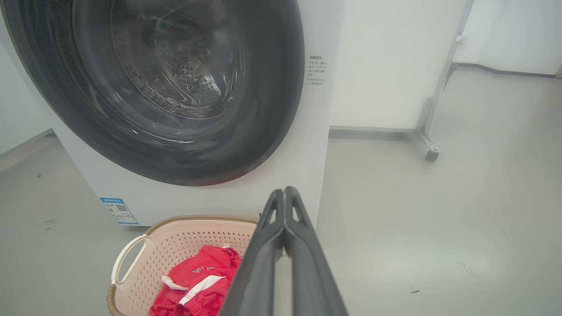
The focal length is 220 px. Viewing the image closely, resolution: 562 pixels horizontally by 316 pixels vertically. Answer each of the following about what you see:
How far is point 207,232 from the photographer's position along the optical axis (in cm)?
53.6

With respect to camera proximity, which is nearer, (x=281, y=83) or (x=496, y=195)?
(x=281, y=83)

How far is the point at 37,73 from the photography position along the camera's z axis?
0.319 metres

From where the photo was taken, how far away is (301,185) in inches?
20.33

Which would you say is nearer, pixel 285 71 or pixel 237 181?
pixel 285 71

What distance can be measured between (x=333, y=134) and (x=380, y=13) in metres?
0.508

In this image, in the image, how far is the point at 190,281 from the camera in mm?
472

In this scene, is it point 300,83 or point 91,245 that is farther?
point 91,245

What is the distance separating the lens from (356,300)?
0.505 m

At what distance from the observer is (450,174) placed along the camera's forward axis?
855 mm

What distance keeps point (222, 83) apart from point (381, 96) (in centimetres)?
81.0

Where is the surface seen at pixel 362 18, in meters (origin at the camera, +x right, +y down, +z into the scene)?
(0.303, -0.583, 0.797)

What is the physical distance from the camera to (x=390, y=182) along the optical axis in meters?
0.835

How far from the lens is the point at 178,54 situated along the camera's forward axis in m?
0.391

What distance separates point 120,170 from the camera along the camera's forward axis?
0.519m

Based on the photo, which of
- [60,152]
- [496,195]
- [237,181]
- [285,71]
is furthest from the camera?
[60,152]

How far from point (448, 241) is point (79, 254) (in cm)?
107.6

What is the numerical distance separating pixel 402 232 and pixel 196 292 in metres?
0.582

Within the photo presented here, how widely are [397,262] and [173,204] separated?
24.62 inches

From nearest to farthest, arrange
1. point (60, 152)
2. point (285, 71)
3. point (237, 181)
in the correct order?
point (285, 71), point (237, 181), point (60, 152)

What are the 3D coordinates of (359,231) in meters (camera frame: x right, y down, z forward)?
(0.237, 0.171, 0.659)

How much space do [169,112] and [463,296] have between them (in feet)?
2.617

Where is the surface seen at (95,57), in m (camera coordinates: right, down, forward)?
(-0.323, -0.205, 0.368)
